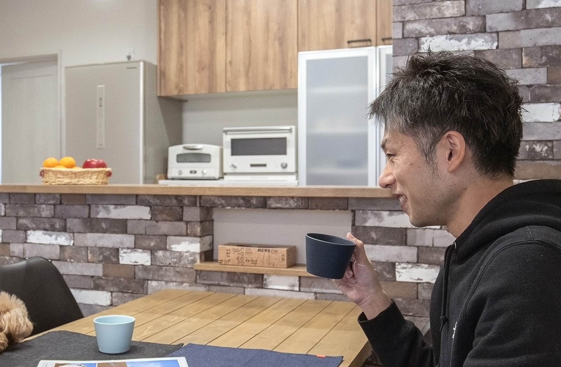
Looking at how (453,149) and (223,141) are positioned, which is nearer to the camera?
(453,149)

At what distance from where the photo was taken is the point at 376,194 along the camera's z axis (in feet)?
6.96

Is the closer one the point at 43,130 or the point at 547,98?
the point at 547,98

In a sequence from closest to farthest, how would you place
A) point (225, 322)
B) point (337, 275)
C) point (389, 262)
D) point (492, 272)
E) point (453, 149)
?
point (492, 272) → point (453, 149) → point (337, 275) → point (225, 322) → point (389, 262)

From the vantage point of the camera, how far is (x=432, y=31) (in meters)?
2.11

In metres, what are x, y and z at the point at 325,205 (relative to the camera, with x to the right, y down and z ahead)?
(0.15, 0.08, 2.31)

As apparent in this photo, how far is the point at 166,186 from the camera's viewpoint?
93.3 inches

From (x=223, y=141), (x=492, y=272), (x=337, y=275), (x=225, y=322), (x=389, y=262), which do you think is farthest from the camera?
(x=223, y=141)

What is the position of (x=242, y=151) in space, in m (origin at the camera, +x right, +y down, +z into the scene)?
(-0.27, -0.21, 4.56)

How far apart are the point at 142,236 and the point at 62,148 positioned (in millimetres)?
2883

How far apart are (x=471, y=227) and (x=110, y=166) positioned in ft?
13.7

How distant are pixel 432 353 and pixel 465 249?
1.08ft

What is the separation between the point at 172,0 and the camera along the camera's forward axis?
187 inches

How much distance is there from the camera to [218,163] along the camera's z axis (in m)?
4.70

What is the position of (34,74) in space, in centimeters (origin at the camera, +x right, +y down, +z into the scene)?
(-214, -94, 562)

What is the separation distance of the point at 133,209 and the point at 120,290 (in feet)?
1.07

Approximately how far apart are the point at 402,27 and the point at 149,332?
4.02ft

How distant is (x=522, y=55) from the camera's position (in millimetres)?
2026

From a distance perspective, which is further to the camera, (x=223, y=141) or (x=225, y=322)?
(x=223, y=141)

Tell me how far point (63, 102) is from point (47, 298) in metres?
3.31

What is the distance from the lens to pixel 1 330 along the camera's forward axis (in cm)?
141

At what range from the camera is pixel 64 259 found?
2.63m

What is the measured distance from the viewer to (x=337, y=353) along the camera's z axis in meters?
1.47
